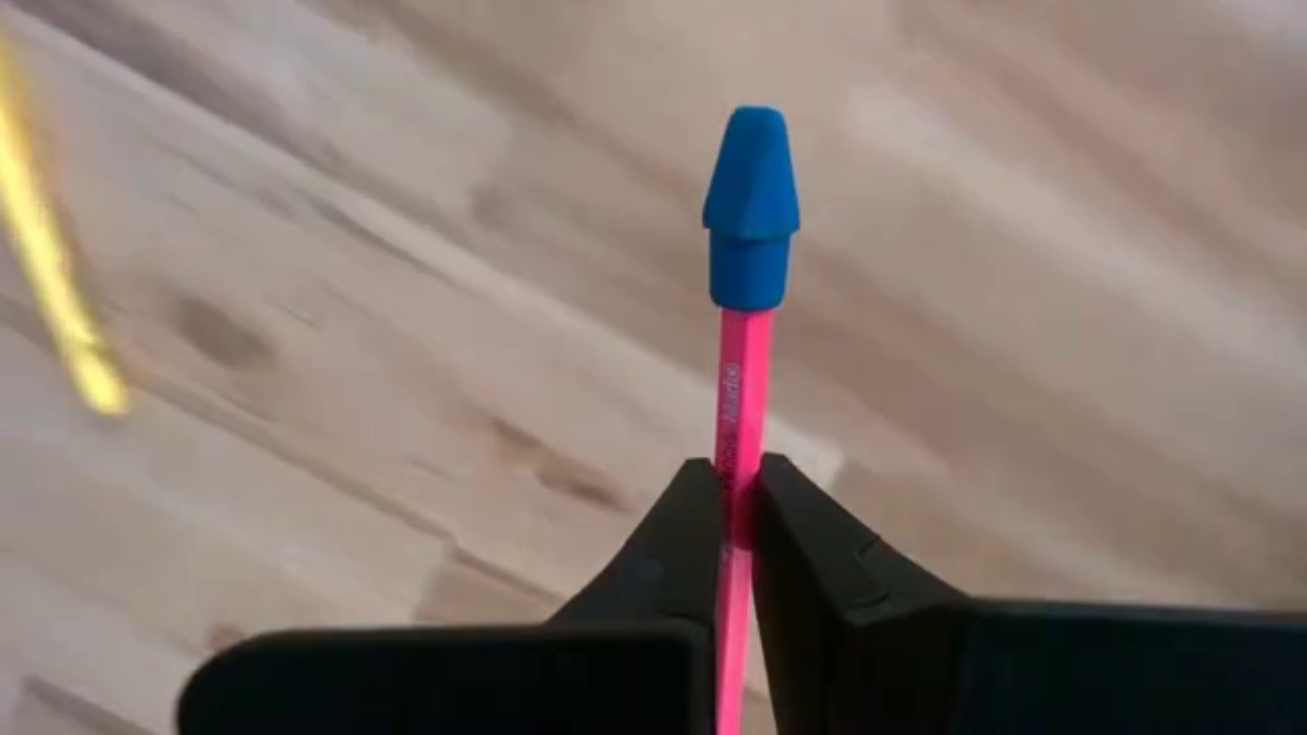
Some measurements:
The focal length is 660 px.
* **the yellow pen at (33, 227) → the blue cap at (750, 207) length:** 10 in
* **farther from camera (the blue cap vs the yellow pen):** The yellow pen
